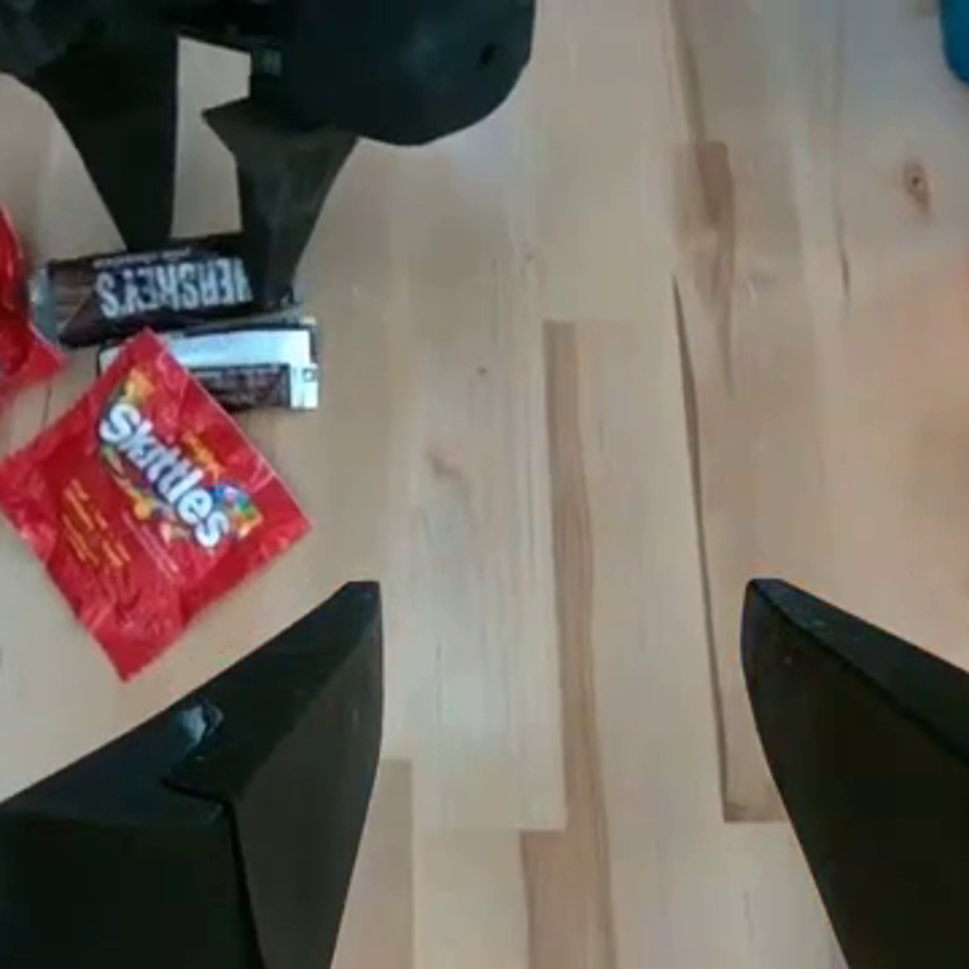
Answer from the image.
Q1. i wonder if the red pack at pixel 141,496 is wider than 10 centimetres
Yes or no?
A1. No.

